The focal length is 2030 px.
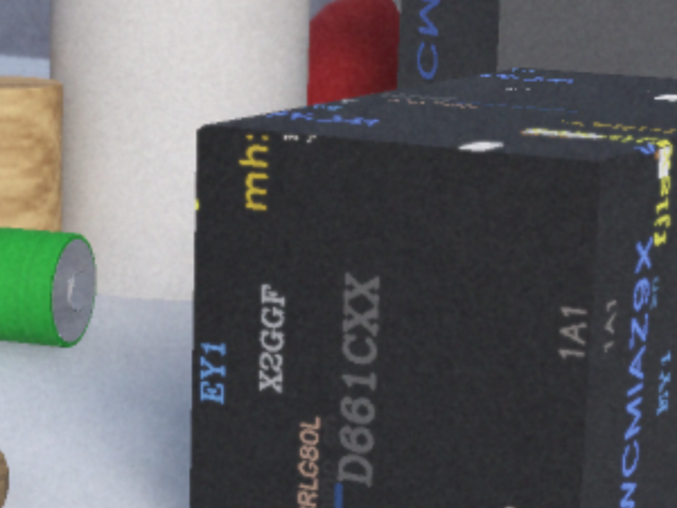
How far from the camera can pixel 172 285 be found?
51.2 cm

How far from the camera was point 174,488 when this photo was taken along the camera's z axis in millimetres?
355

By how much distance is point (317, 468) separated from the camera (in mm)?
309

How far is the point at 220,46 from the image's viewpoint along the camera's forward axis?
1.653 feet

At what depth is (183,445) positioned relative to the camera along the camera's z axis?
15.05 inches

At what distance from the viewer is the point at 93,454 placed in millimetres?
374

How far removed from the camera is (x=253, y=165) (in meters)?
0.306

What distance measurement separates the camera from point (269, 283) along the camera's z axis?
12.11 inches
